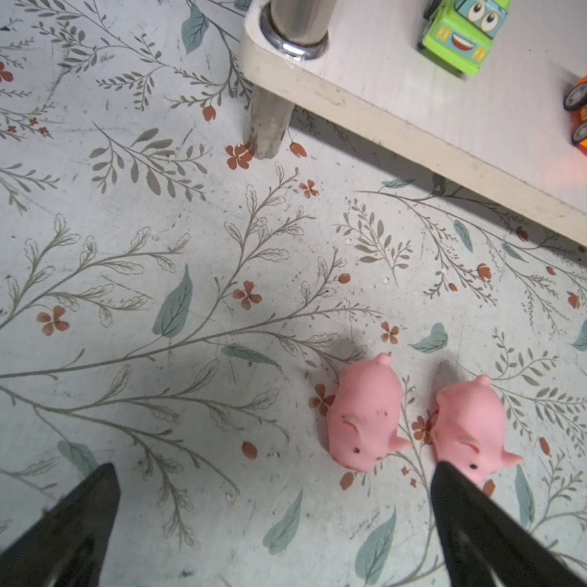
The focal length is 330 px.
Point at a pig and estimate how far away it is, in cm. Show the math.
Position in the image: (363, 414)
Edges: (327, 420), (401, 408)
Span in the image = √((401 − 327)² + (420 − 408)²) = 75 px
Physical span ≈ 3.4 cm
Distance from the camera = focal length × physical span / span in the image = 330 × 3.4 / 75 = 15.0 cm
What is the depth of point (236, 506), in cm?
14.2
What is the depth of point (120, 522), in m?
0.130
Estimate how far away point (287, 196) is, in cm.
19.5
